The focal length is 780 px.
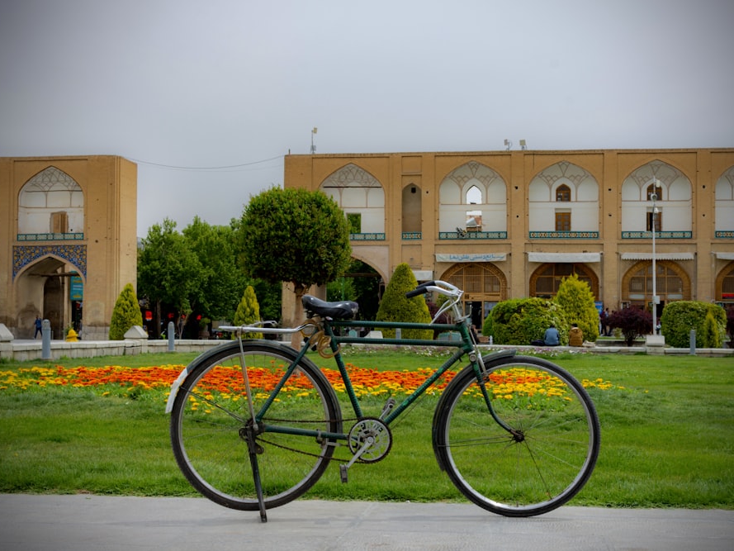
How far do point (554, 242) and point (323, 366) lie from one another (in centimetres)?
2599

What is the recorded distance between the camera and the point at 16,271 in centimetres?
3467

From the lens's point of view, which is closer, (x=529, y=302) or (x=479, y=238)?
(x=529, y=302)

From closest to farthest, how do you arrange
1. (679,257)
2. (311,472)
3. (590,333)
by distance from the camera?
(311,472) → (590,333) → (679,257)

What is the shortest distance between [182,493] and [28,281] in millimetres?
34904

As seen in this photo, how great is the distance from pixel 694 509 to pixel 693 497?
0.55 ft

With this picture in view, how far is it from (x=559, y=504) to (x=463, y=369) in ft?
2.29

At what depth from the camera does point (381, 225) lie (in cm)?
3556

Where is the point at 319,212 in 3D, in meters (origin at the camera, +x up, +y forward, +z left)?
(1.29, 16.12, 0.97)

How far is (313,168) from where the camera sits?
116 feet

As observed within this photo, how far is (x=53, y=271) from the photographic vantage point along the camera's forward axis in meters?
37.1

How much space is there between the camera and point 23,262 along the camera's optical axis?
34.8m

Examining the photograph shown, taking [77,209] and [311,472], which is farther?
[77,209]

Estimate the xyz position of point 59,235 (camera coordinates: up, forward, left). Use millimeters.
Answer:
(1767, 35062, 13689)

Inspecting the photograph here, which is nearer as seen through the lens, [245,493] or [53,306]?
[245,493]

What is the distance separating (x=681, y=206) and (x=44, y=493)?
3467 cm

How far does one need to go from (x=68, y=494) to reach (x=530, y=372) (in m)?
2.23

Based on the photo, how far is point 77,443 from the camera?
509 cm

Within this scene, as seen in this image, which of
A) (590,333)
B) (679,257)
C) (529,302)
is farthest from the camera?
(679,257)

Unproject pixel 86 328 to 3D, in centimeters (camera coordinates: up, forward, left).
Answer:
(-233, 3464, 1237)

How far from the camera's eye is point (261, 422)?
11.5 ft

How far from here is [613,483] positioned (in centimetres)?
385

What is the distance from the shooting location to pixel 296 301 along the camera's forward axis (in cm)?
1683
